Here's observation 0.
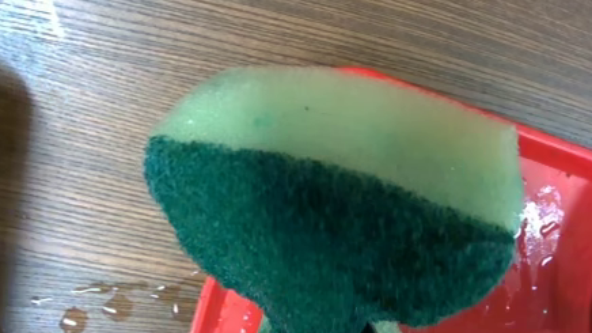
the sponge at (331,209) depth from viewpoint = 7.1 cm
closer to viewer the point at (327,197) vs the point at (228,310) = The point at (327,197)
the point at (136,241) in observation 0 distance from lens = 21.9 cm
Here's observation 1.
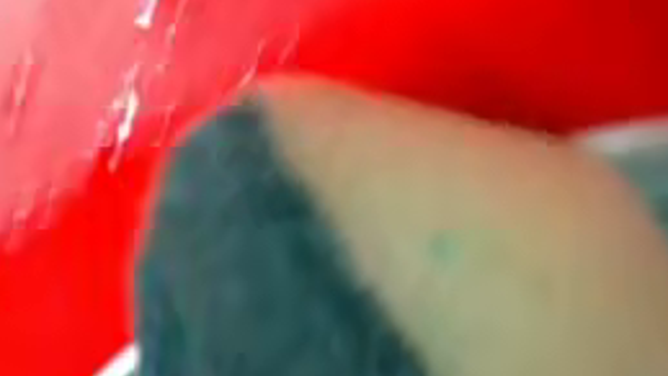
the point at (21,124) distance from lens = 9.8 cm
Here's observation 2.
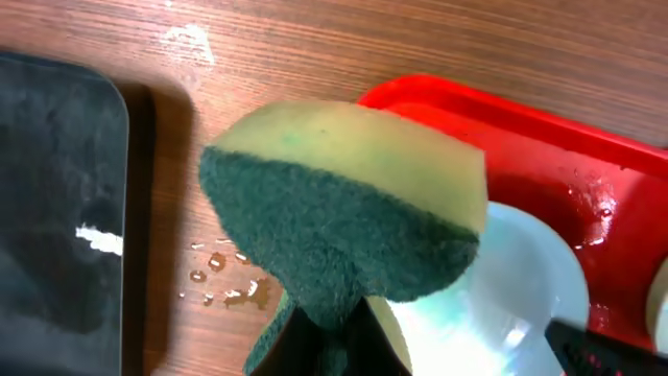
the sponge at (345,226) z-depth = 7.1 cm
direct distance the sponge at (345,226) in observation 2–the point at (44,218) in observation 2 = 25.7 cm
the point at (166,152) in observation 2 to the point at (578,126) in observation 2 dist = 25.2 cm
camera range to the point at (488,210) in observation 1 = 8.3 cm
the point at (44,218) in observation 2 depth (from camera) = 23.0 cm
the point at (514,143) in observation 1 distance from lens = 8.9 cm
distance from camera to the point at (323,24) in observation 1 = 9.4 cm
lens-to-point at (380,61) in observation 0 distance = 21.5 cm
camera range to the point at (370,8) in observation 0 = 20.9 cm
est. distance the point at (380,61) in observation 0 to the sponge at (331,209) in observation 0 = 15.9 cm
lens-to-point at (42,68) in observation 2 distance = 20.3 cm
